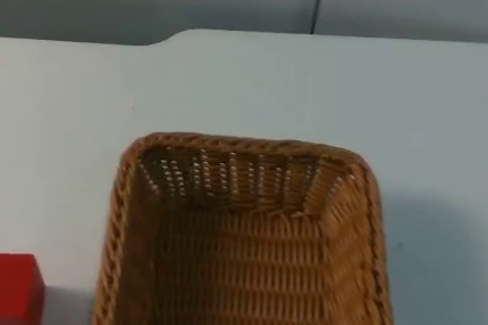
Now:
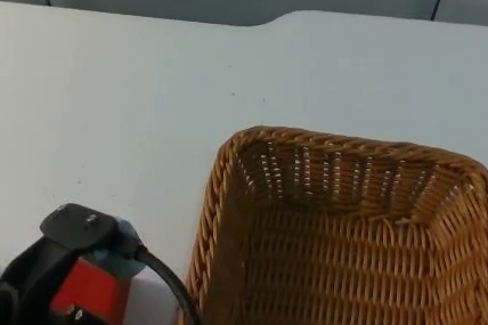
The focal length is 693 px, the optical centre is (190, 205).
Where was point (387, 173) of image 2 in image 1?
[278, 170]
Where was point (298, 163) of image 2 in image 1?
[197, 166]
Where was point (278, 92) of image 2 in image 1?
[176, 104]
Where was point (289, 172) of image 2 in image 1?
[189, 175]
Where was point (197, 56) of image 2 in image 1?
[96, 74]
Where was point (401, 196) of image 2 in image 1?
[293, 191]
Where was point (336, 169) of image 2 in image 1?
[233, 169]
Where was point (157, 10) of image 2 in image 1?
[55, 34]
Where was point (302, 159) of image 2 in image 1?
[201, 161]
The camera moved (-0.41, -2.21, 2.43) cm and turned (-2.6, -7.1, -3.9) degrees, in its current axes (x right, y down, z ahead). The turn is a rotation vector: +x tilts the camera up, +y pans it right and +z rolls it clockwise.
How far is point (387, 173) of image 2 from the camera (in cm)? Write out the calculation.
Same point in image 1: (278, 170)
Lens distortion: small
With the camera's turn undone = (278, 170) rotated by (2.6, 7.1, 3.9) degrees = (371, 146)
Shift in y = 146 - 173 = -27 px
Pixels from centre = 146 - 205 = -59 px
Depth = (focal length * move down - pixels from centre * move ahead) / shift = (693 * (-2.21) - (-59) * 2.43) / (-27) = (-1531.53 - (-143.37)) / (-27) = -1388.16 / (-27) = 51.4 cm
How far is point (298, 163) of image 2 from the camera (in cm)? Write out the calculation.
Same point in image 1: (197, 166)
Lens distortion: small
With the camera's turn undone = (197, 166) rotated by (2.6, 7.1, 3.9) degrees = (287, 137)
Shift in y = 137 - 163 = -26 px
Pixels from centre = 137 - 205 = -68 px
Depth = (focal length * move down - pixels from centre * move ahead) / shift = (693 * (-2.21) - (-68) * 2.43) / (-26) = (-1531.53 - (-165.24)) / (-26) = -1366.29 / (-26) = 52.5 cm
